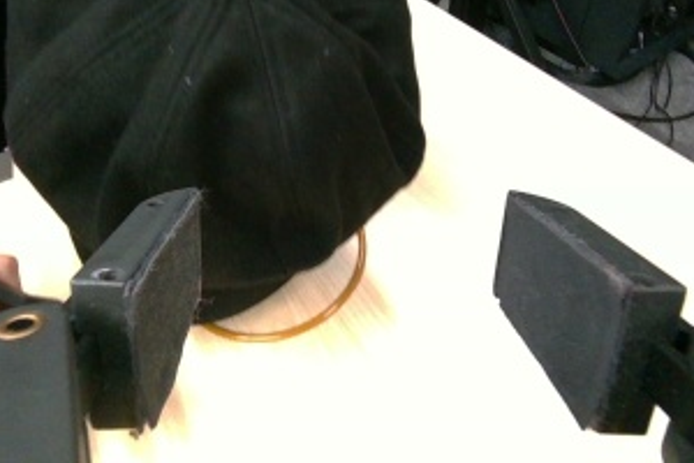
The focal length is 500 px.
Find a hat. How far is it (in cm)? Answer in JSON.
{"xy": [213, 75], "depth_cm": 19.6}
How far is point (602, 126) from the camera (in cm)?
44.9
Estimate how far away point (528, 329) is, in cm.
9.0
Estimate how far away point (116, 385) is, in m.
0.069
